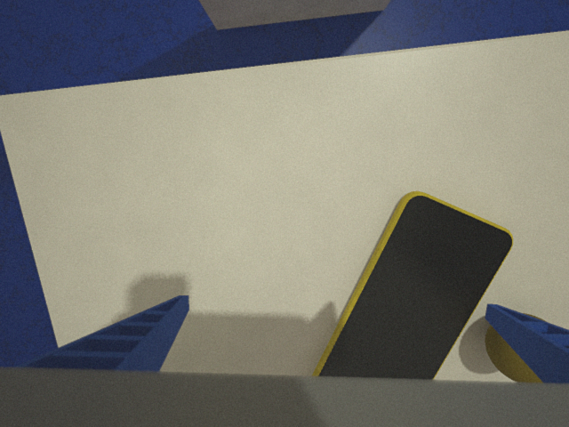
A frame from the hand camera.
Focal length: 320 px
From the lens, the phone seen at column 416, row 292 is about 21.3 cm away.
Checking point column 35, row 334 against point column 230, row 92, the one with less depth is point column 230, row 92.
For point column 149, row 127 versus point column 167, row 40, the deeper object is point column 167, row 40.
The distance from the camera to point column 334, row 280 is 22.1 cm.
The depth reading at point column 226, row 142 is 20.4 cm.
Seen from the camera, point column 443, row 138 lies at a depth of 20.1 cm.
